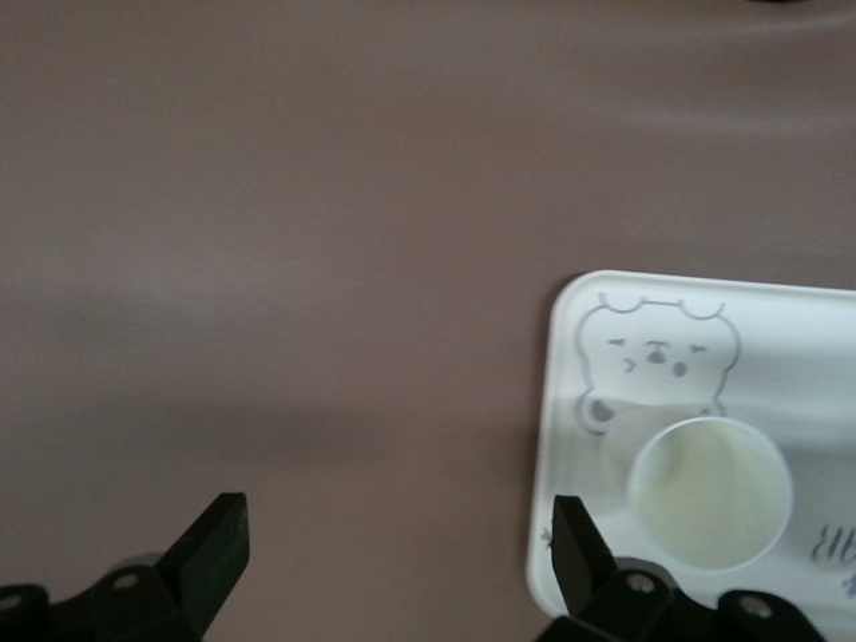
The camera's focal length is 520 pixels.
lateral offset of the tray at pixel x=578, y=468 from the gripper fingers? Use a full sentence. The left/right displacement of the tray at pixel x=578, y=468 relative to the tool tip is 10.3 cm right.
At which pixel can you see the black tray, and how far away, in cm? I don't see a black tray.
